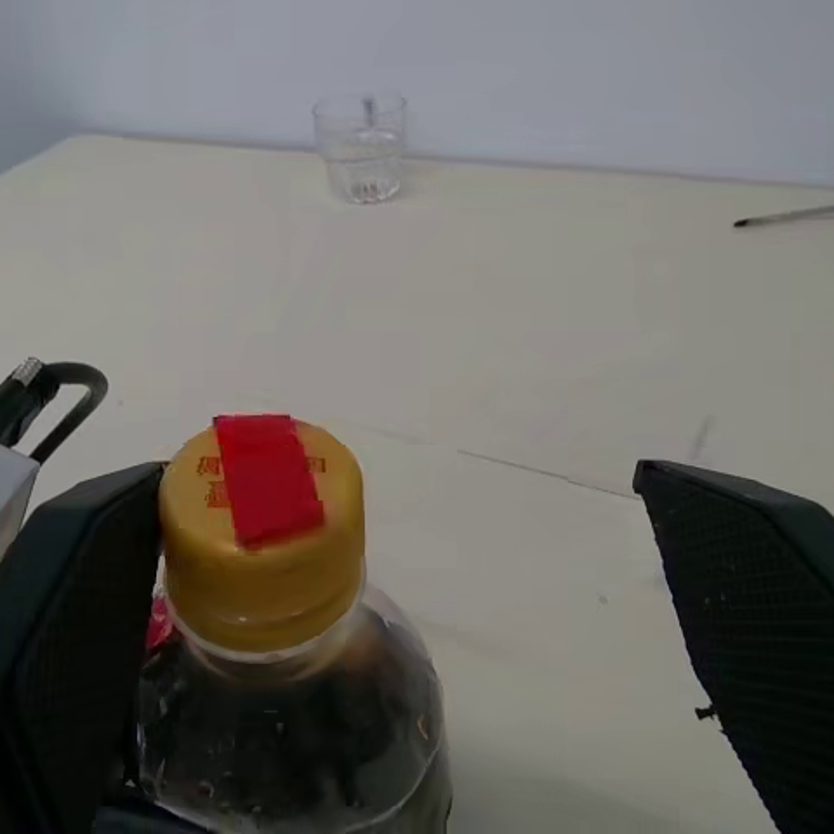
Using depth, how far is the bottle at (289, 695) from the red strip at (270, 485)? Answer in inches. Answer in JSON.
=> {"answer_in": 1.3}
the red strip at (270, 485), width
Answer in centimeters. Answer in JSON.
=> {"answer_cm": 1.1}
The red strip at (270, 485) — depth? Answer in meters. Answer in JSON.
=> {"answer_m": 0.088}
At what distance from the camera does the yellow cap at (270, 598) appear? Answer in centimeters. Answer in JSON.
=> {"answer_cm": 8.4}
